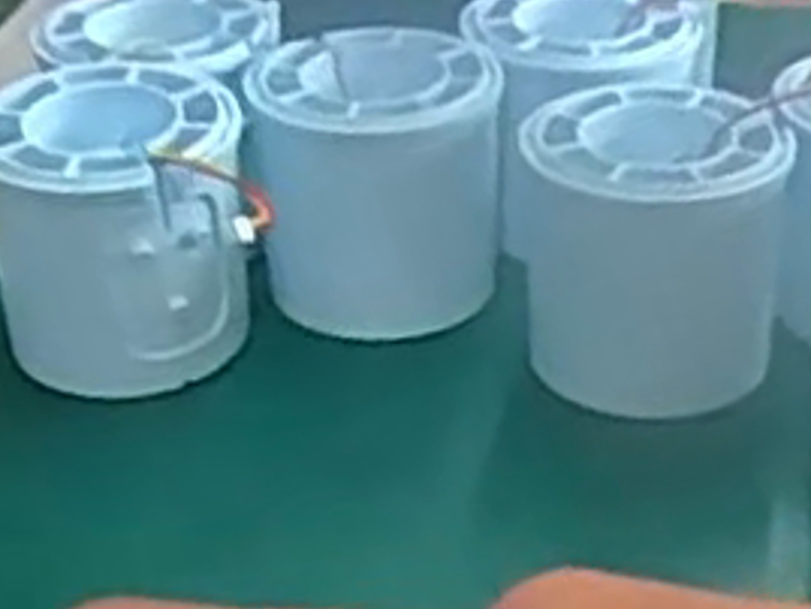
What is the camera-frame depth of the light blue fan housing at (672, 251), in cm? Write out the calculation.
Edge pixels: (655, 83), (655, 421)
Actual size across the line of sight ≈ 7.1 cm
Size in the image = 421 - 83 = 338 px
Focal length ≈ 1990 px
Depth = focal length × actual size / size in the image = 1990 × 7.1 / 338 = 41.8 cm
